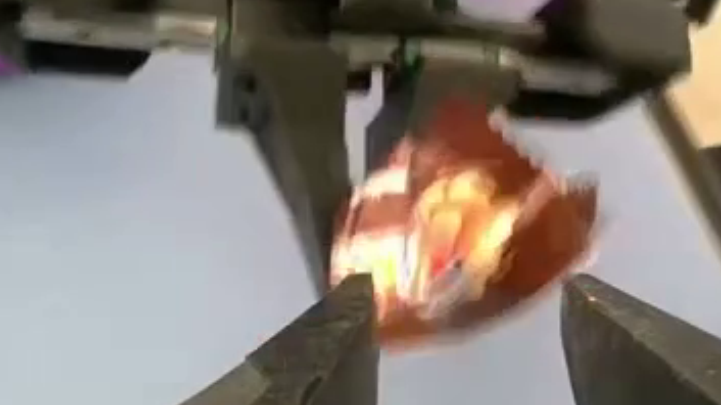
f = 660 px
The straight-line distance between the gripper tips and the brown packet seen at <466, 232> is 1 in.
